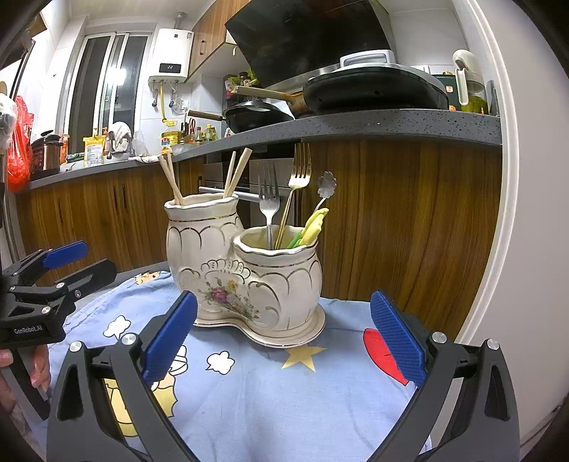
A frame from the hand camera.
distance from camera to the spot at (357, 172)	15 inches
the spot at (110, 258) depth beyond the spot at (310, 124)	25 inches
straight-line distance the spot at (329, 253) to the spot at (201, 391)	15 inches
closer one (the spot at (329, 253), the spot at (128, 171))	the spot at (329, 253)
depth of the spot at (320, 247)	19 inches
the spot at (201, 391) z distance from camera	6 inches
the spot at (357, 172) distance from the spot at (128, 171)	50 inches
